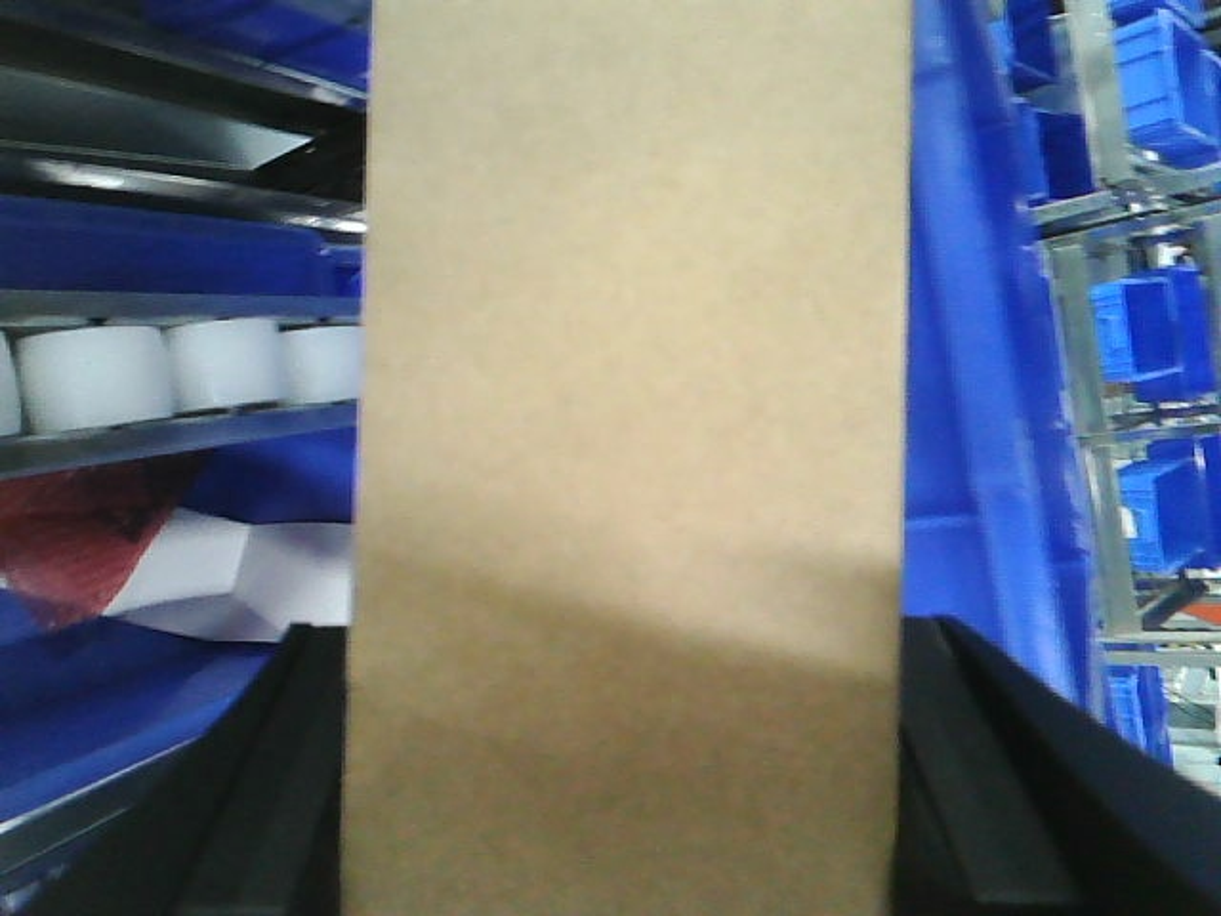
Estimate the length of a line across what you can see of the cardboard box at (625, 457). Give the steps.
Physical size ~ 5.1 cm
Edges: (360, 452), (902, 463)
Apparent size = sqrt((902 - 360)**2 + (463 - 452)**2) = 542 px
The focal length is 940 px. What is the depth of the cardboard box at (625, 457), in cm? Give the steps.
Depth = focal length * physical size / apparent size = 940 * 5.1 / 542 = 8.8 cm
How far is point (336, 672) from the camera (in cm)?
9.6
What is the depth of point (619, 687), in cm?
8.7
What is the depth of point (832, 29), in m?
0.088
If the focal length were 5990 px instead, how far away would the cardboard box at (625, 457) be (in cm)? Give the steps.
Depth = focal length * physical size / apparent size = 5990 * 5.1 / 542 = 56.4 cm
